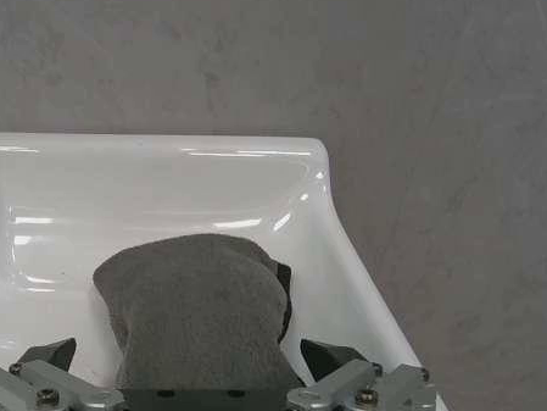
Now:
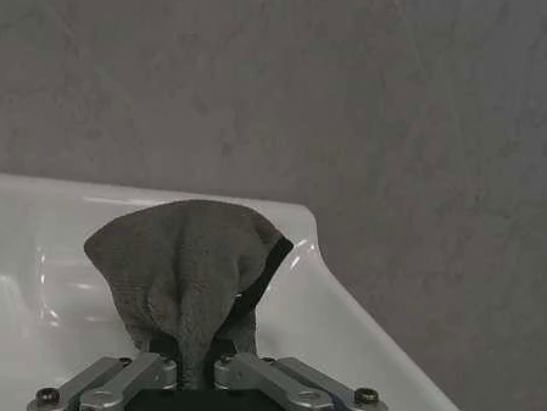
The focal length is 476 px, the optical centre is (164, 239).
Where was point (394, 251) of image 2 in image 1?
[452, 188]
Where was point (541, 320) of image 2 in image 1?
out of view
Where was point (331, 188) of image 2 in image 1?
[356, 115]
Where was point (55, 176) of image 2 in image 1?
[24, 129]
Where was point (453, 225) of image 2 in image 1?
[539, 149]
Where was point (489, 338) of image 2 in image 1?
out of view
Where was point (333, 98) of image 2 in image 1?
out of view
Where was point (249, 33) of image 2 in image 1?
out of view
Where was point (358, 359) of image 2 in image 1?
[345, 328]
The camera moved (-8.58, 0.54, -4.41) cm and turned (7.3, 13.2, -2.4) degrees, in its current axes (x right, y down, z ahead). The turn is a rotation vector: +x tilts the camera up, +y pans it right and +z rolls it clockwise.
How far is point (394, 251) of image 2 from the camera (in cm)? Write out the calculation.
Match in image 1: (452, 188)
Lens distortion: small
Corrected for the turn = (452, 188) rotated by (-7.3, -13.2, 2.4) degrees = (318, 260)
Shift in x = 318 - 394 = -76 px
Pixels from centre = 318 - 164 = 154 px
Depth = (focal length * move right - pixels from centre * move ahead) / shift = (476 * (-8.58) - 154 * (-4.41)) / (-76) = (-4084.08 - (-679.14)) / (-76) = -3404.94 / (-76) = 44.8 cm
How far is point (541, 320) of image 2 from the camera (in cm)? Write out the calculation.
Match in image 1: out of view, so can't triangulate
Depth: about 54.5 cm
